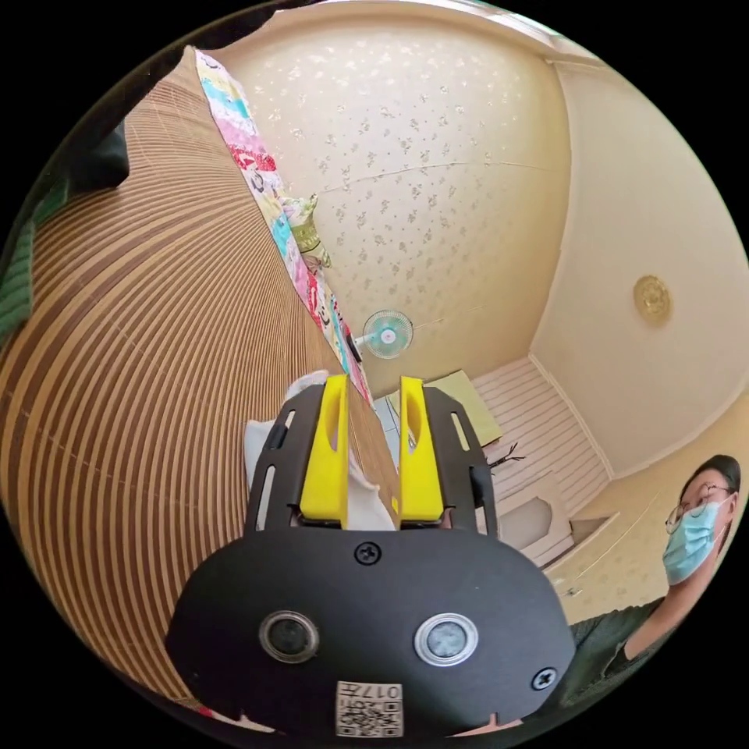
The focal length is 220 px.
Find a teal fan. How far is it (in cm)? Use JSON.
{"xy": [386, 333], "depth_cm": 195.5}
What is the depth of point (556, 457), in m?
2.494
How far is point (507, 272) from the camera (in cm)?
214.2
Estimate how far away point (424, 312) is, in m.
2.333
